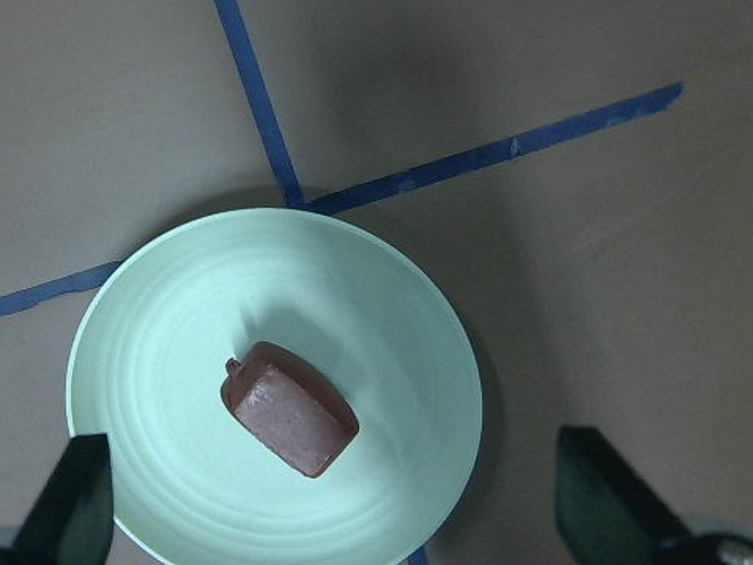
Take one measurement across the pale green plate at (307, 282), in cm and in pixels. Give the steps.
Actual span ≈ 19.6 cm
Edges: (66, 387), (479, 387)
Span in pixels = 479 − 66 = 413 px
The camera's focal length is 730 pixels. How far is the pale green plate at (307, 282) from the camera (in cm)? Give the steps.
Distance = focal length × actual span / span in pixels = 730 × 19.6 / 413 = 34.6 cm
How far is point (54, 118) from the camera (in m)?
0.36
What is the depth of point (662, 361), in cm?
35.6
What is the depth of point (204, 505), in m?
0.38
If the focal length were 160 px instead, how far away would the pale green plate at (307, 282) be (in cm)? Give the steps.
Distance = focal length × actual span / span in pixels = 160 × 19.6 / 413 = 7.6 cm
